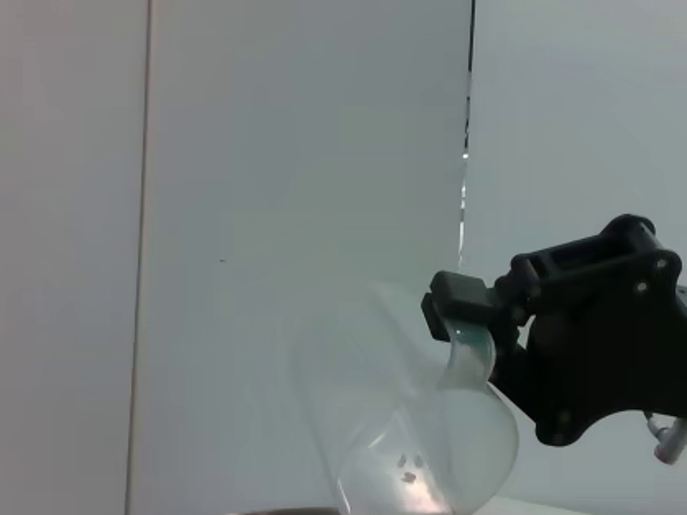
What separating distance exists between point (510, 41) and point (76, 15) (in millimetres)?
458

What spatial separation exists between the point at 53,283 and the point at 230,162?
6.65 inches

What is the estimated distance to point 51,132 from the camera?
23.23 inches

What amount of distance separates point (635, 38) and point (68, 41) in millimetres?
496

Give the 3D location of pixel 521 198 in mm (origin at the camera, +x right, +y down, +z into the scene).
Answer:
(162, -54, 918)

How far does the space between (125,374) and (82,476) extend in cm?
6.8

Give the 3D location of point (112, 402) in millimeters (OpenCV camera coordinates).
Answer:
(-146, 92, 628)

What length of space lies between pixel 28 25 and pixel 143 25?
87 millimetres

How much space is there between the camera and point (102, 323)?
621 millimetres

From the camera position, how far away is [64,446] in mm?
600

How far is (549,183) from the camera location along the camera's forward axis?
904mm

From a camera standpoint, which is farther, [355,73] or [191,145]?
[355,73]

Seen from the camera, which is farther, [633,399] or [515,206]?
[515,206]

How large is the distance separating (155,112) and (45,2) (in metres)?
0.10

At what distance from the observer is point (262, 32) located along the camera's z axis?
72.9 cm

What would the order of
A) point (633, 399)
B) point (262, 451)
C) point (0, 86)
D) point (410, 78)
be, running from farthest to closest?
point (410, 78)
point (262, 451)
point (0, 86)
point (633, 399)

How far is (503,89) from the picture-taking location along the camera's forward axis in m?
0.94

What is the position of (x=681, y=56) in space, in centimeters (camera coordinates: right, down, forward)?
(27.9, -16.6, 84.7)

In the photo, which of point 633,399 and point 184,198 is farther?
point 184,198

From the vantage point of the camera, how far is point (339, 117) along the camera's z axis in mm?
802

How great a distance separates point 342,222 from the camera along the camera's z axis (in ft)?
2.65

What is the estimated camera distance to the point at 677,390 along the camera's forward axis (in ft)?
1.29

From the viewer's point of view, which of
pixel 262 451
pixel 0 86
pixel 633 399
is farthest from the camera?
pixel 262 451
